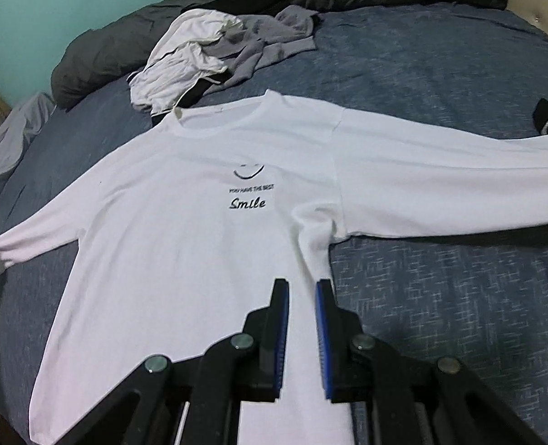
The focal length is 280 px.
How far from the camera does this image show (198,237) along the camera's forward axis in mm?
326

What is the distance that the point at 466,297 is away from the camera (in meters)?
0.197

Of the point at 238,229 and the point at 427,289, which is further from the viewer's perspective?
the point at 238,229

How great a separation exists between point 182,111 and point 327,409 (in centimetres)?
53.9

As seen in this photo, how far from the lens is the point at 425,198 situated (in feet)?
0.766

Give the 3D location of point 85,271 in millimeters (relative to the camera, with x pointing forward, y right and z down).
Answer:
(360, -295, 76)

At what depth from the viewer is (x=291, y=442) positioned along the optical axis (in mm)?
182

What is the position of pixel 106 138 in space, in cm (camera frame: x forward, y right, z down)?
(58.0, -41.9, -20.3)

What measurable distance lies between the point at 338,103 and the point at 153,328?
1.308 feet

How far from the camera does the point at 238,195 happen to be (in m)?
0.341

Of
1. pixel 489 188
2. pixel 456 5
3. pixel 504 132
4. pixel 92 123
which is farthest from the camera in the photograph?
pixel 92 123

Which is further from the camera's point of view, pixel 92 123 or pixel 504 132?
pixel 92 123

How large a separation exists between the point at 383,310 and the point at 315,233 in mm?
103

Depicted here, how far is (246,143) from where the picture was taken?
39.3 cm

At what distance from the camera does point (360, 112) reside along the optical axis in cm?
35.4

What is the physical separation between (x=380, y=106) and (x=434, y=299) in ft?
0.937

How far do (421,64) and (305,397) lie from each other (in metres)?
0.531

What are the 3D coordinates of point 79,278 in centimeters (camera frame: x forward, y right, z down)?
(35.6, -30.9, 8.8)

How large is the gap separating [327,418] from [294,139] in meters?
0.325

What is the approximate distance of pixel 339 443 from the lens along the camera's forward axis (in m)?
0.169

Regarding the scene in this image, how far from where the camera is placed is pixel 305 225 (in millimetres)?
290

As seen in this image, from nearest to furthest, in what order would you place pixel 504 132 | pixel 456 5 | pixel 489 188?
pixel 489 188
pixel 504 132
pixel 456 5

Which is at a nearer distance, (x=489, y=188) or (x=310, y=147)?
(x=489, y=188)
